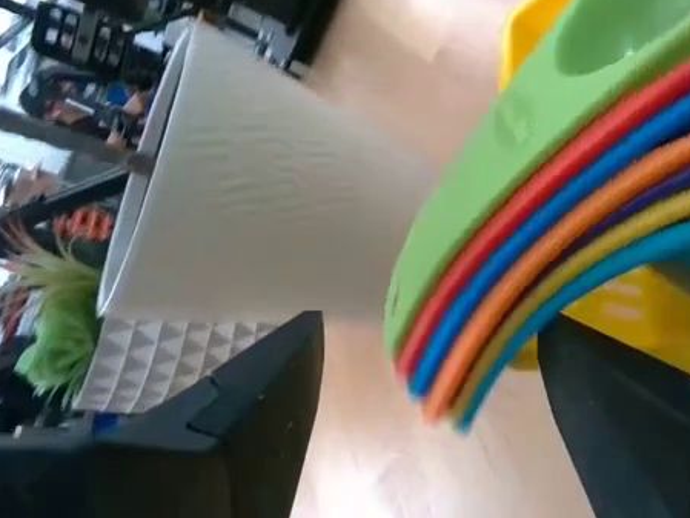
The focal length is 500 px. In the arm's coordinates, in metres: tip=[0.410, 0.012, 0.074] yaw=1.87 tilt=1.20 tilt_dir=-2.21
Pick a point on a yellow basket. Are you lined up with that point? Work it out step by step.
Yellow basket: at (638, 309)
Going straight down, the gripper lands at: (662, 375)
Gap right in the picture ≈ 0.005 m, ignoring height (the point only appears left of the landing spot because of the viewpoint)
Gap up in the picture ≈ 0.017 m
Picture right, in the arm's axes = (cos(yaw), sin(yaw)) = (cos(1.87), sin(1.87)) = (-0.295, 0.956)
Picture up, in the arm's axes = (-sin(yaw), cos(yaw)) = (-0.956, -0.295)
Move = gap right · picture right + gap up · picture up = 0.005 · (-0.295, 0.956) + 0.017 · (-0.956, -0.295) = (-0.018, 0.000) m
New position = tip + move = (0.410, 0.012) + (-0.018, 0.000) = (0.392, 0.012) m
Distance to move = √((-0.018)² + 0.000²) = 0.018 m
Lined up (within 0.02 m)? 0.018 < 0.02, so yes
